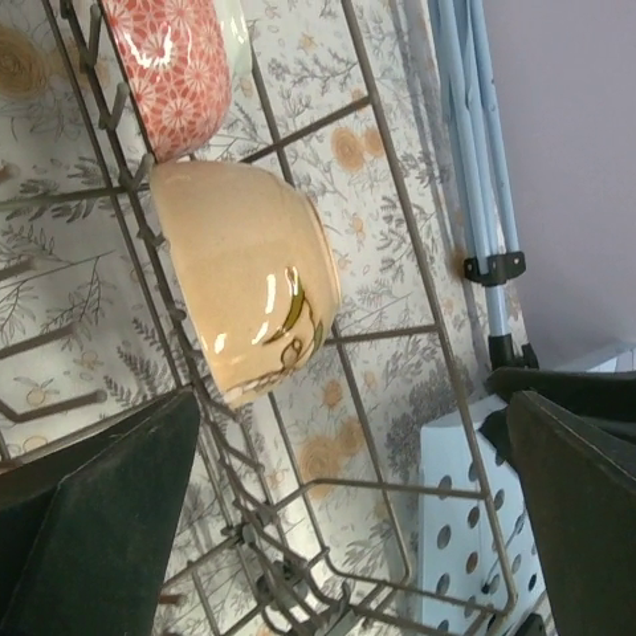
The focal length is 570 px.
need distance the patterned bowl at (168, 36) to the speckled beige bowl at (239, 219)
3.1 in.
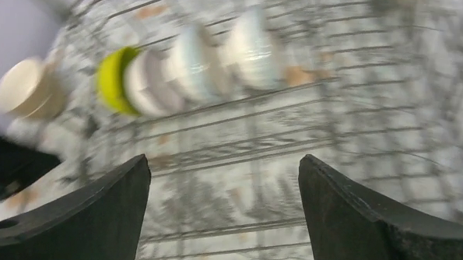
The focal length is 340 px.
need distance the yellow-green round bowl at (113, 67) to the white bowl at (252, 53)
8.1 in.
